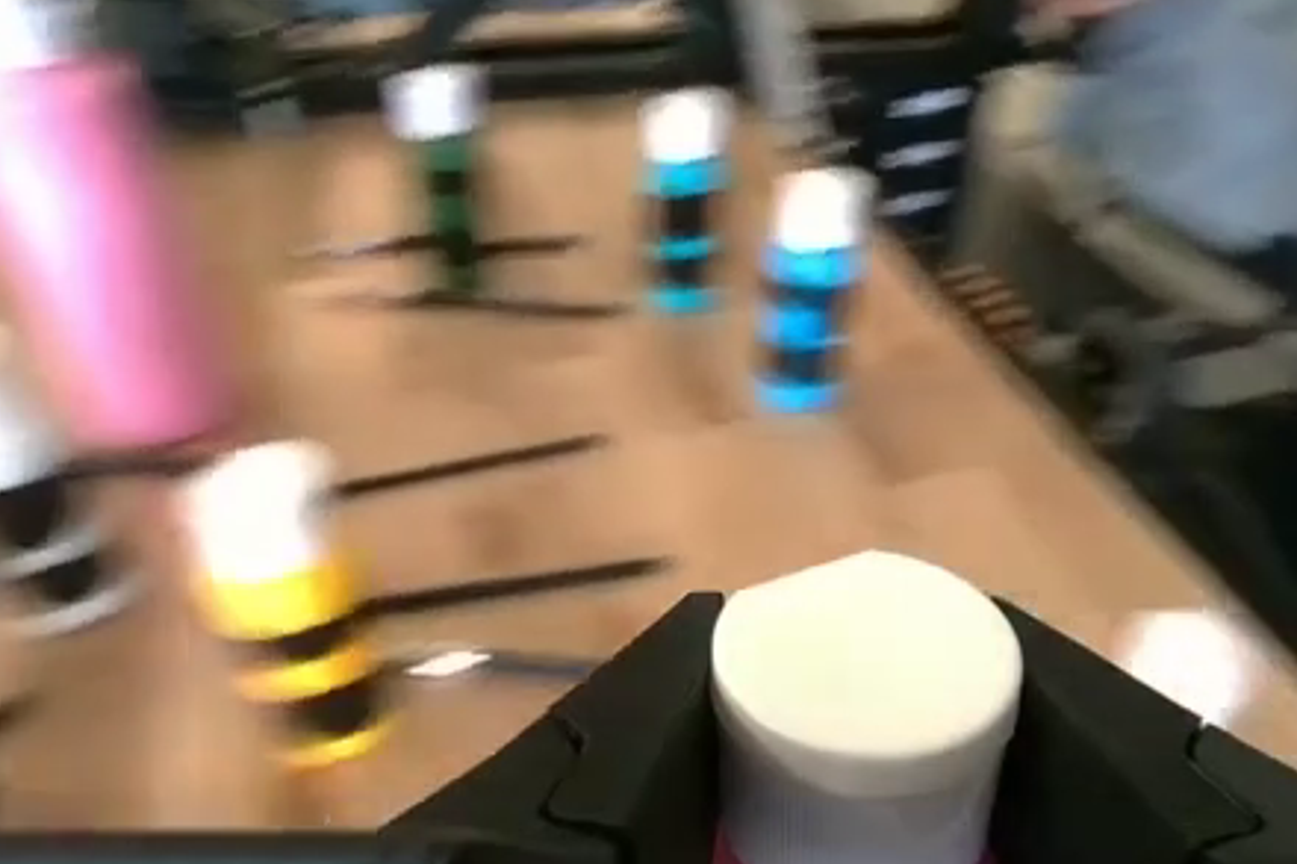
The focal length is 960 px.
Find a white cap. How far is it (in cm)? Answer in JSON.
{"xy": [431, 95], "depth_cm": 41.2}
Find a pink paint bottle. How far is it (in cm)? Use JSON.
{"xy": [30, 104], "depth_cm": 28.4}
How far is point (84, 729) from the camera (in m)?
0.283
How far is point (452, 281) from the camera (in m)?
0.466
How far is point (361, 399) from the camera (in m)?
0.409
